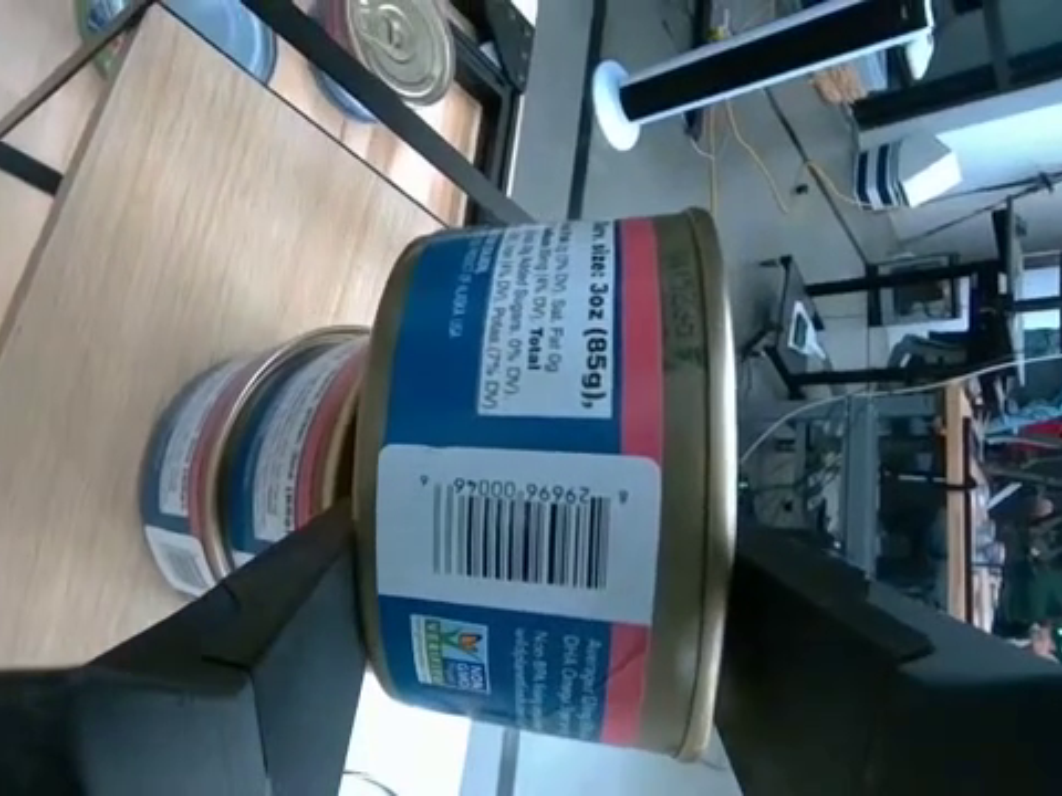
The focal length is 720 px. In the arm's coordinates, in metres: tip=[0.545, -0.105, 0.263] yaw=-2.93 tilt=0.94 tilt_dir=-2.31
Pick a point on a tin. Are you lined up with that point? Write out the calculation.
Tin: pixel (529, 478)
Where the gripper would land if lowered straight down: (162, 503)
Error right in the picture: about -0.024 m (measured in the arm's xy plane; from this camera angle, the point appears right of the landing spot)
Error up in the picture: about 0.005 m
Picture right, in the arm's axes = (cos(yaw), sin(yaw)) = (cos(-2.93), sin(-2.93)) = (-0.978, -0.210)
Picture up, in the arm's axes = (-sin(yaw), cos(yaw)) = (0.210, -0.978)
Move = error right * picture right + error up * picture up = -0.024 * (-0.978, -0.210) + 0.005 * (0.210, -0.978) = (0.025, 0.000) m
Goal = tip + move = (0.545, -0.105) + (0.025, 0.000) = (0.570, -0.105) m
Distance to move = sqrt(0.025^2 + 0.000^2) = 0.025 m
Lined up (within 0.02 m)? 0.025 >= 0.02, so no
